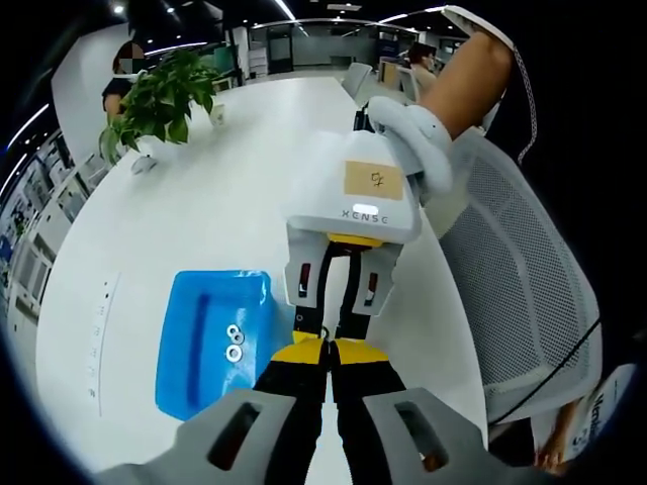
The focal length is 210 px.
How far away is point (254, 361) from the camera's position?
19.8cm

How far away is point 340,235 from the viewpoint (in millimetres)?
97

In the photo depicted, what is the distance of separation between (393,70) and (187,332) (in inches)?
218.87

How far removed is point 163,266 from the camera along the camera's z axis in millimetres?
271

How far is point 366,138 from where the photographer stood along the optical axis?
0.089 m

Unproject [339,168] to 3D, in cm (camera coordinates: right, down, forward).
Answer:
(0.5, -3.2, 8.5)

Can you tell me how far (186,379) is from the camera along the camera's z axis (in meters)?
0.169

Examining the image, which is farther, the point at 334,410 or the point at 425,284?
the point at 425,284

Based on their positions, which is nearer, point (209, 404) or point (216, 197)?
point (209, 404)

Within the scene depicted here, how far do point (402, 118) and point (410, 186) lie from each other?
0.036 metres

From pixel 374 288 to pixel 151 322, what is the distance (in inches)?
12.00

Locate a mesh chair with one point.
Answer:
[516,283]

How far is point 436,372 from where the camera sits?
18.7 centimetres

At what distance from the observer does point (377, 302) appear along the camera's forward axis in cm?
15.4

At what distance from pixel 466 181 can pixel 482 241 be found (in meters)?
0.105

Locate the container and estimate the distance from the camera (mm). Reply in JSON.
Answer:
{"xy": [197, 344], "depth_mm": 203}

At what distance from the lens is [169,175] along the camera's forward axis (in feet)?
1.446

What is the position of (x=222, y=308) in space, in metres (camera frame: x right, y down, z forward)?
(-0.129, 0.081, 0.235)
